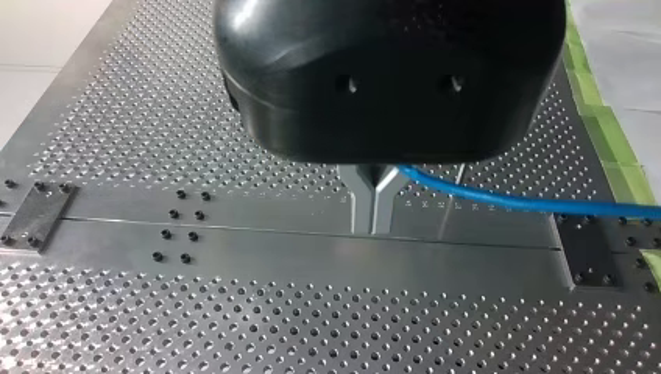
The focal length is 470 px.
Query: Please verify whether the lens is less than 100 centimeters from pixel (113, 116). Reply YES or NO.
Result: YES.
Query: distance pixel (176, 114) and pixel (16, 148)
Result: About 20.8 centimeters.
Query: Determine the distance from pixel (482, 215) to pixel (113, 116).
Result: About 51.8 centimeters.
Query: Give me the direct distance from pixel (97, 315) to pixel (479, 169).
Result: About 47.3 centimeters.
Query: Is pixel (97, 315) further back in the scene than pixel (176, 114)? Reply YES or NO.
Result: NO.
